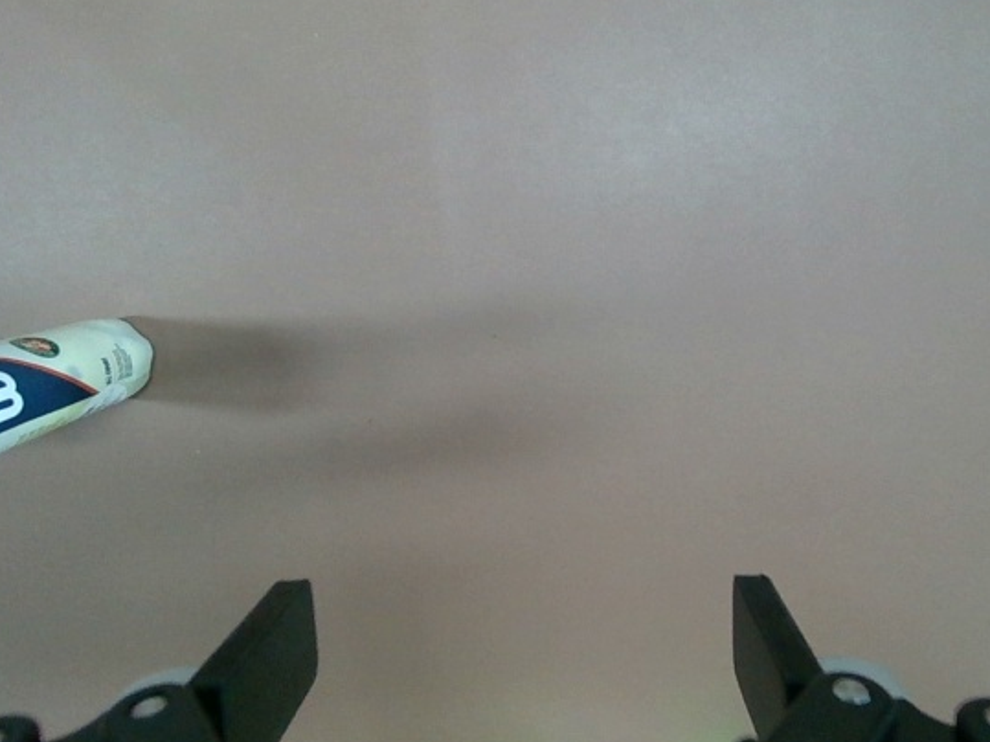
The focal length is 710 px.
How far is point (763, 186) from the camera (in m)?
0.60
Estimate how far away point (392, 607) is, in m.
0.67
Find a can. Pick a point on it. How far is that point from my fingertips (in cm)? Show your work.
Where the fingertips would meet: pixel (524, 590), depth: about 16.4 cm
Can: pixel (46, 379), depth: about 49.4 cm
Ahead = object depth - fingertip depth = 49.4 - 16.4 = 33.0 cm
Right of the fingertips: about -35.7 cm
Down from the fingertips: about -2.6 cm
Distance = sqrt(ahead^2 + right^2 + down^2) = sqrt(33.0^2 + (-35.7)^2 + (-2.6)^2) = 48.7 cm
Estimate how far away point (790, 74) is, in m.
0.59
